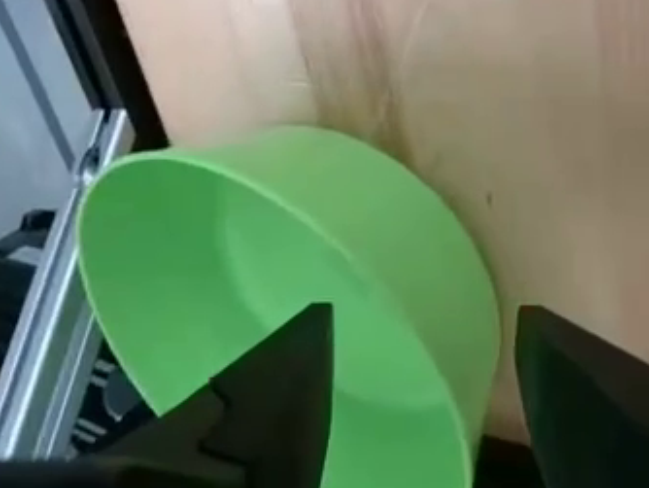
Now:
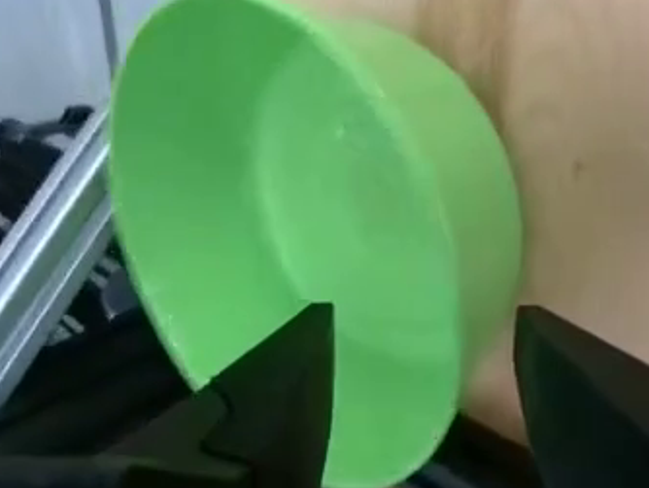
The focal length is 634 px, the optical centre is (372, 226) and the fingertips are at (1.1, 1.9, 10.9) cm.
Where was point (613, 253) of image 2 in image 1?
[545, 263]
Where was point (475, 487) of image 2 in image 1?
out of view
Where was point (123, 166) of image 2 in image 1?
[96, 287]
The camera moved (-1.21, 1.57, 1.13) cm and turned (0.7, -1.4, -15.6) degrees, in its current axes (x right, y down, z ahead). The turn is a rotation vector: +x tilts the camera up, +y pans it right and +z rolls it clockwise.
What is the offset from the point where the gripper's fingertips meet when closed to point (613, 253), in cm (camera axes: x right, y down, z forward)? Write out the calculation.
Match in image 1: (545, 263)
Lens distortion: small
Corrected for the turn = (545, 263) rotated by (-0.7, 1.4, 15.6) degrees = (544, 319)
Disparity in x = 544 - 613 = -69 px
Pixels from centre = 544 - 372 = 172 px
Depth = (focal length * move right - pixels from centre * move ahead) / disparity = (634 * (-1.21) - 172 * 1.13) / (-69) = (-767.14 - 194.36) / (-69) = -961.5 / (-69) = 13.9 cm
Right of the camera = (x - centre x) * depth / focal length = (613 - 372) * 13.9 / 634 = 5.3 cm
Down from the camera = (y - centre y) * depth / focal length = (253 - 226) * 13.9 / 634 = 0.6 cm
From the fingertips = (right, down, depth) - fingertips = (5.3, 0.6, 13.9) - (1.1, 1.9, 10.9) = (4.2, -1.3, 3.0) cm
Between the fingers? no
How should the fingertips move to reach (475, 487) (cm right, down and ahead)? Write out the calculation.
Match in image 1: out of view, so can't triangulate
Depth by eye ~ 16.4 cm
Right of the camera = (x - centre x) * depth / focal length = (475 - 372) * 16.4 / 634 = 2.7 cm
Down from the camera = (y - centre y) * depth / focal length = (487 - 226) * 16.4 / 634 = 6.8 cm
From the fingertips = (right, down, depth) - fingertips = (2.7, 6.8, 16.4) - (1.1, 1.9, 10.9) = (1.6, 4.9, 5.5) cm
Between the fingers? no
